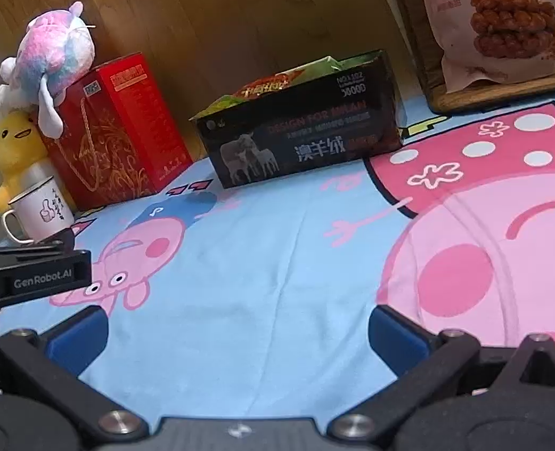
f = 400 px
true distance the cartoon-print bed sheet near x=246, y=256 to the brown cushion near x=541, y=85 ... 33.4 cm
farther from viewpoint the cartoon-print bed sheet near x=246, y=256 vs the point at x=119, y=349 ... the cartoon-print bed sheet near x=246, y=256
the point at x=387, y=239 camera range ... 24.3 cm
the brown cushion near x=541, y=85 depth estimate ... 31.8 cm
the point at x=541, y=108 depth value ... 30.2 cm
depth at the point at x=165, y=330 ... 25.1 cm
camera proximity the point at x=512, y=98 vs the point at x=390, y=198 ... the point at x=390, y=198
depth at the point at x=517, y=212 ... 20.8 cm
